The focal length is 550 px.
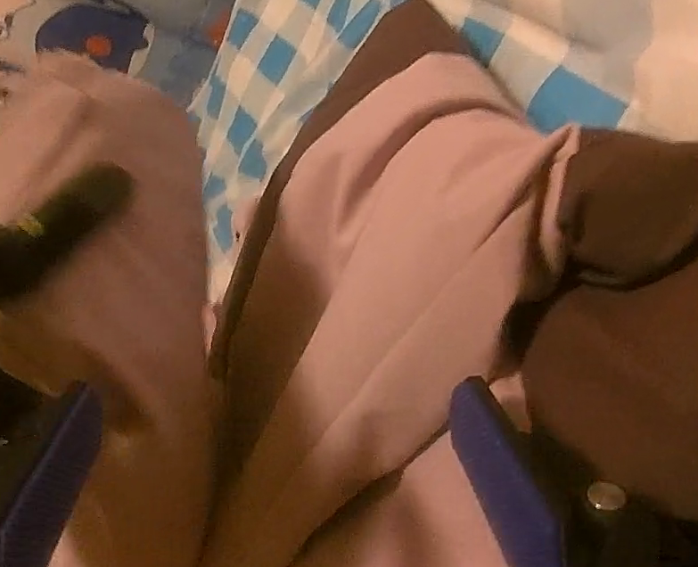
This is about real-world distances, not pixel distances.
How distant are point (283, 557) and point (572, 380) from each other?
0.120 m

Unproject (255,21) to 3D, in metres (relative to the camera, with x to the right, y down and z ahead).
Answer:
(-0.126, -0.371, 0.709)

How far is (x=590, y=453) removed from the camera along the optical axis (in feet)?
0.368

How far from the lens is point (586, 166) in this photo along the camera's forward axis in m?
0.123

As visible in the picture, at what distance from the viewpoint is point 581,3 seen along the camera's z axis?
7.31 inches

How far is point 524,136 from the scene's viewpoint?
0.150m

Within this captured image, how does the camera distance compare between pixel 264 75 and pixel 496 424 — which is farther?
pixel 264 75

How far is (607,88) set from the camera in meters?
0.177

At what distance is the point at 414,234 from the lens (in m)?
0.154

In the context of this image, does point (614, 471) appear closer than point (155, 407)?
Yes

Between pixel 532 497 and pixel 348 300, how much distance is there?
0.097 meters

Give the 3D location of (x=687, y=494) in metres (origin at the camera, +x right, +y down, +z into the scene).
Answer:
(0.067, 0.041, 0.086)

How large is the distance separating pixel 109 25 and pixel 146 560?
106.2 centimetres

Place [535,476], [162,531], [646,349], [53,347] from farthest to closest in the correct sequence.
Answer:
[162,531], [53,347], [646,349], [535,476]

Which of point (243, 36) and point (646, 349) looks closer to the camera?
point (646, 349)

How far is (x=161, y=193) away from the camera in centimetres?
19.2

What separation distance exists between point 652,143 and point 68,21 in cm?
112.1

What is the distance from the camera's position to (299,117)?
558mm

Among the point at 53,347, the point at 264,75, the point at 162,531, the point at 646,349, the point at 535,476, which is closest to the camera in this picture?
the point at 535,476

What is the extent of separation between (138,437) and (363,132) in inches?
5.29

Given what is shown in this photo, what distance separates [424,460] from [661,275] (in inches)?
3.52

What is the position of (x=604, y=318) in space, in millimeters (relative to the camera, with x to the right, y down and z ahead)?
(64, 9, 126)

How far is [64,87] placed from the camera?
0.572 feet
